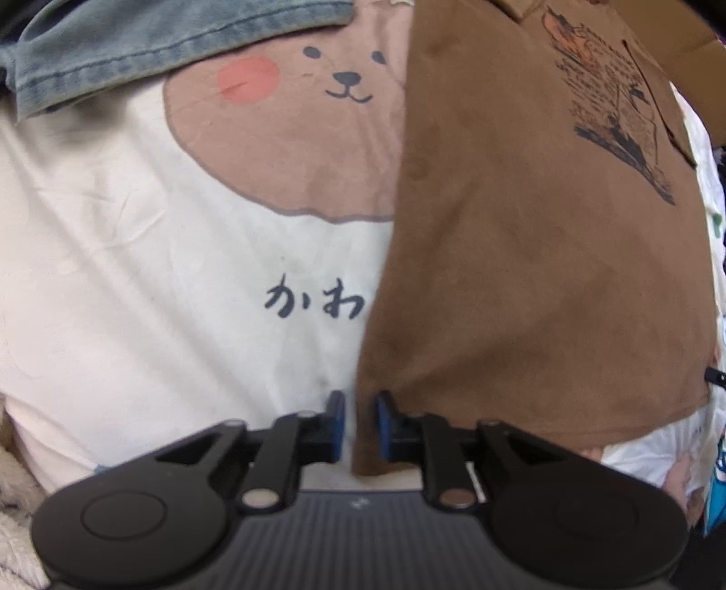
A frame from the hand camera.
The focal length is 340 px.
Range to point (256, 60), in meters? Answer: 0.141
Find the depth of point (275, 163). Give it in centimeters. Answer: 15.0
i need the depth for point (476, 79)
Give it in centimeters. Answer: 17.7
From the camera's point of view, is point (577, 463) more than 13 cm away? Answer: no
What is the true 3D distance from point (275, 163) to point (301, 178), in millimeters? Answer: 16
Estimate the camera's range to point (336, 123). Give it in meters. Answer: 0.156
